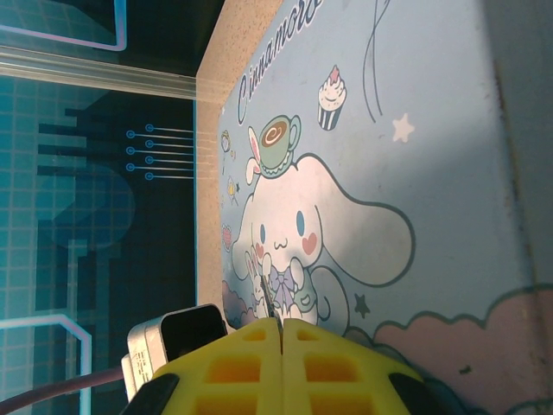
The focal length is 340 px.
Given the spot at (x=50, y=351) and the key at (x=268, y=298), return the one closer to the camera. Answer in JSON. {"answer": "key at (x=268, y=298)"}
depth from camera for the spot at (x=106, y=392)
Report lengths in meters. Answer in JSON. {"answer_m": 0.672}
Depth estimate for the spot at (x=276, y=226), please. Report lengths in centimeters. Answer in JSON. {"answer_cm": 12.6}
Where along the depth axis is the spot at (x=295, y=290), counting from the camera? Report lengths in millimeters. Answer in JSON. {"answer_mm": 115}
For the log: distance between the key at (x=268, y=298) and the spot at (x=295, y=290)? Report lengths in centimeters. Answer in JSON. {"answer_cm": 2.4}
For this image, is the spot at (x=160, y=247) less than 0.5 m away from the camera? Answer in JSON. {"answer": false}
